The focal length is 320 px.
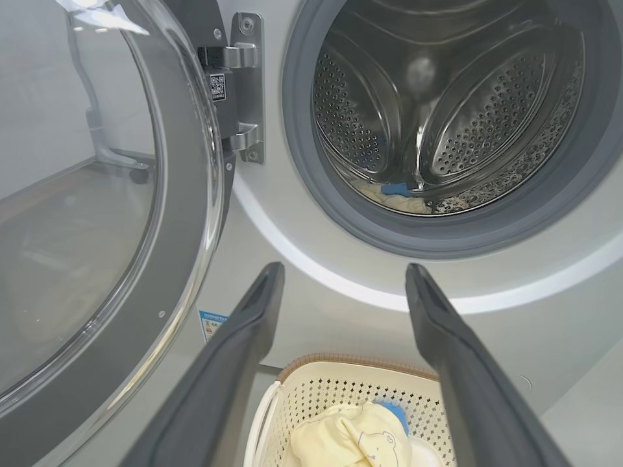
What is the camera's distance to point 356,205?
0.39m

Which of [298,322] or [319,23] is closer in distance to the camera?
[319,23]

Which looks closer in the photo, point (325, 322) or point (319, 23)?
point (319, 23)

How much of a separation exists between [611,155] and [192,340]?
2.107 ft

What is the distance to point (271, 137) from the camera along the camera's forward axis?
1.169ft

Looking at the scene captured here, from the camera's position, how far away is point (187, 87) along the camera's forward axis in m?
0.17

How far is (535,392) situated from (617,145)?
0.40 m

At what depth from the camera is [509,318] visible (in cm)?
38.6

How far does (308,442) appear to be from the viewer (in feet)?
1.35

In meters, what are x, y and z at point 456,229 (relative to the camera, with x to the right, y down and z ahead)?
(0.181, -0.006, 0.380)

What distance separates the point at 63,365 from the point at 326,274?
284 millimetres

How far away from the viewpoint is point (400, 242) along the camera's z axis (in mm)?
388

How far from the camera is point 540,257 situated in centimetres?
35.4

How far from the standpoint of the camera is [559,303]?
35.9cm

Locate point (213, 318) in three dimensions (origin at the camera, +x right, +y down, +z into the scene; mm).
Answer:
(-156, 138, 518)

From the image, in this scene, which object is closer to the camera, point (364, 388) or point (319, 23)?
point (319, 23)

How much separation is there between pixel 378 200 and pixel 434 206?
0.08 meters

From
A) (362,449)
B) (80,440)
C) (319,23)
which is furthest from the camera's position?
(362,449)

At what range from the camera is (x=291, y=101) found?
329mm

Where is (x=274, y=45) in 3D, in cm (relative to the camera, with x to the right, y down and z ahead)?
(-3.4, -17.8, 30.9)

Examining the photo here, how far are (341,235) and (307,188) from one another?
7.4cm

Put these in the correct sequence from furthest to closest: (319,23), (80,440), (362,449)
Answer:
1. (362,449)
2. (319,23)
3. (80,440)

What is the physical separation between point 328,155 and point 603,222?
32.0 cm
